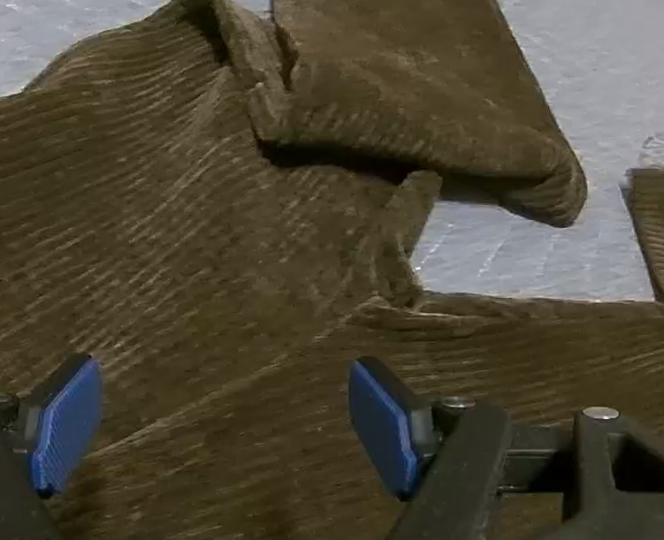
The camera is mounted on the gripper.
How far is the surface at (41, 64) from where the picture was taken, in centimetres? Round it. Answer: 37 cm.
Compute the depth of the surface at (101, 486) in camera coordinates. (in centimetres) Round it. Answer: 22 cm.
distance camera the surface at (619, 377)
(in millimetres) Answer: 368 mm.
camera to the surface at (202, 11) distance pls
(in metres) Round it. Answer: 0.42 m.
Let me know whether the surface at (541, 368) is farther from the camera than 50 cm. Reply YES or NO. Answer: NO.
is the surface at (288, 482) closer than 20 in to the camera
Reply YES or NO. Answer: YES.
